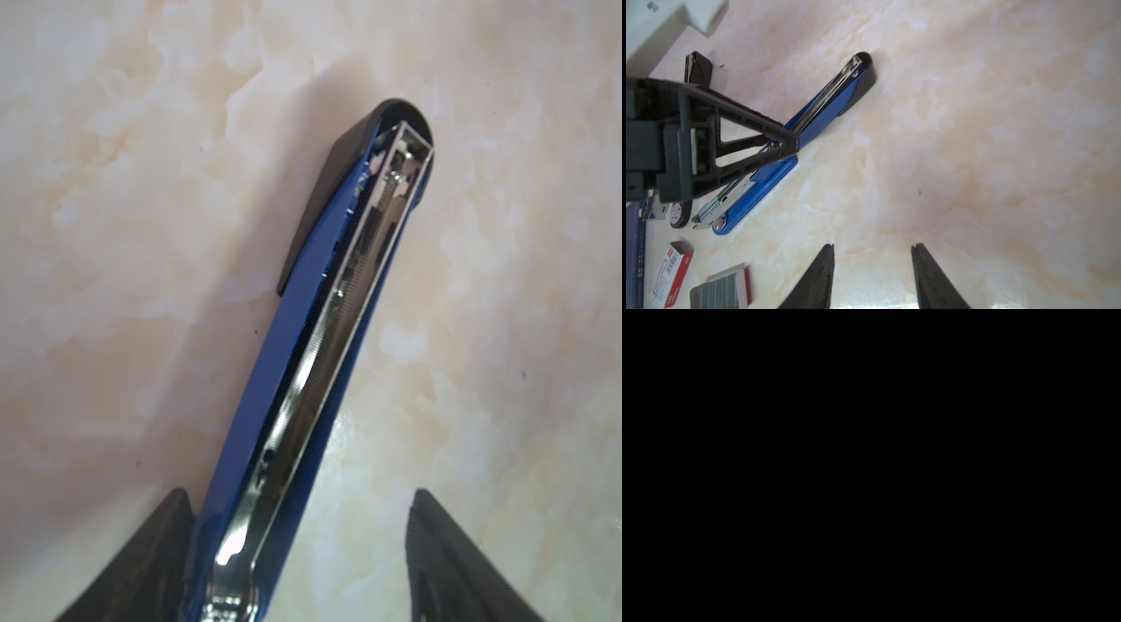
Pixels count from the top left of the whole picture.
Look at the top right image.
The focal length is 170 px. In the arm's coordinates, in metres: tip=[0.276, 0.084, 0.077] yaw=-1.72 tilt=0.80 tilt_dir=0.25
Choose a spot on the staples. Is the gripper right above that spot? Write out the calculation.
Staples: pixel (720, 292)
Spot straight below the gripper: (898, 233)
Offset right in the image ≈ -0.222 m
Offset up in the image ≈ -0.071 m
Image right, in the arm's axes = (cos(yaw), sin(yaw)) = (cos(-1.72), sin(-1.72)) = (-0.149, -0.989)
Image up, in the arm's axes = (-sin(yaw), cos(yaw)) = (0.989, -0.149)
Move = offset right · image right + offset up · image up = -0.222 · (-0.149, -0.989) + (-0.071) · (0.989, -0.149) = (-0.037, 0.230) m
New position = tip + move = (0.276, 0.084) + (-0.037, 0.230) = (0.239, 0.314) m
Distance to move = √((-0.037)² + 0.230²) = 0.233 m
Lined up (within 0.02 m)? 0.233 ≥ 0.02, so no
